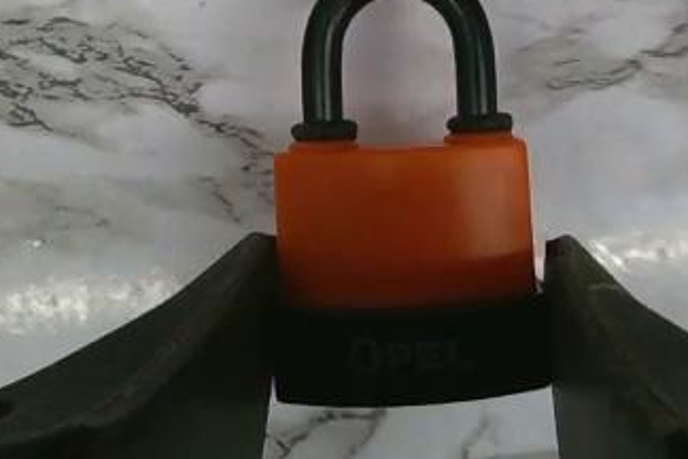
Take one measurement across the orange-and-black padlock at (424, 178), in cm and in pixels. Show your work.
Actual size ≈ 4.0 cm
Opposite edges: (277, 186), (528, 173)
Size in pixels = √((528 − 277)² + (186 − 173)²) = 251 px
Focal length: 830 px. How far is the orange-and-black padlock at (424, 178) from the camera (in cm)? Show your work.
Distance = focal length × actual size / size in pixels = 830 × 4.0 / 251 = 13.2 cm
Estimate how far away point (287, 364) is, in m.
0.130
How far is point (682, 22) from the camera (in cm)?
17.8
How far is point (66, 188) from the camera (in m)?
0.164
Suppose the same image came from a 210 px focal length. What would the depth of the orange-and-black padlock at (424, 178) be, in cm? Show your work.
Distance = focal length × actual size / size in pixels = 210 × 4.0 / 251 = 3.3 cm
